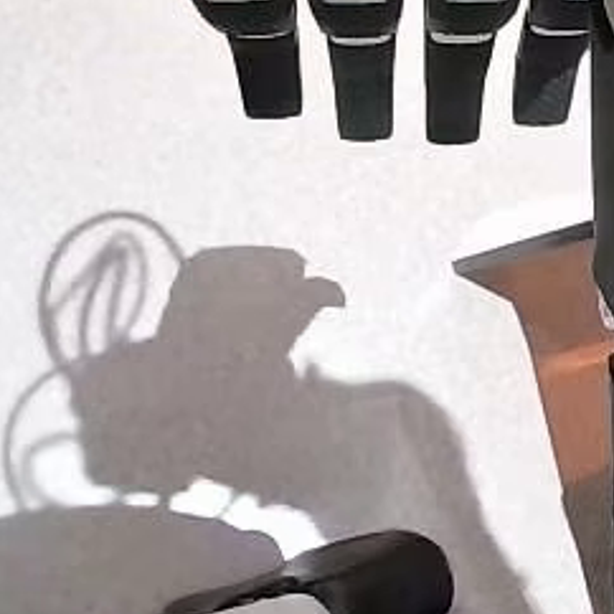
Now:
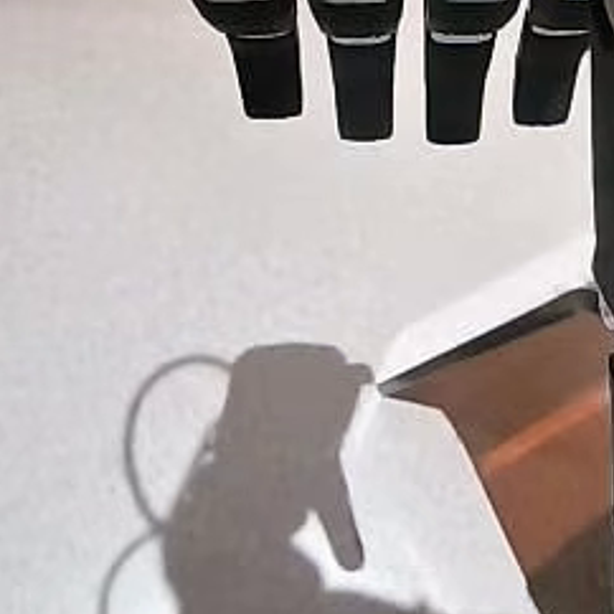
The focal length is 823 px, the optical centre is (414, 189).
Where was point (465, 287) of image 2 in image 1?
[559, 189]
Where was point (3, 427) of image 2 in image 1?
[74, 203]
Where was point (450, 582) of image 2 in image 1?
[486, 469]
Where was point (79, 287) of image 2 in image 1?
[174, 86]
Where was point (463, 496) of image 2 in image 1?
[515, 390]
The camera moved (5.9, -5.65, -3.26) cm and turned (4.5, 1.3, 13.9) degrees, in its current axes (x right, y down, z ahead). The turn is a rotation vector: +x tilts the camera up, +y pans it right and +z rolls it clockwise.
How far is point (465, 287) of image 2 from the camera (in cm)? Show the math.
Match in image 1: (559, 189)
Lens distortion: small
With the camera's turn undone = (559, 189) rotated by (-4.5, -1.3, -13.9) degrees = (544, 220)
Parallax in x = 544 - 465 = 79 px
Pixels from centre = 544 - 414 = 130 px
Depth = (focal length * move right - pixels from centre * move ahead) / parallax = (823 * 5.9 - 130 * (-3.26)) / 79 = (4855.7 - (-423.8)) / 79 = 5279.5 / 79 = 66.8 cm
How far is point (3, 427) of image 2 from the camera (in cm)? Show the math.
Match in image 1: (74, 203)
Lens distortion: small
With the camera's turn undone = (74, 203) rotated by (-4.5, -1.3, -13.9) degrees = (71, 353)
Parallax in y = 353 - 427 = -74 px
Pixels from centre = 353 - 189 = 164 px
Depth = (focal length * move down - pixels from centre * move ahead) / parallax = (823 * (-5.65) - 164 * (-3.26)) / (-74) = (-4649.95 - (-534.64)) / (-74) = -4115.31 / (-74) = 55.6 cm
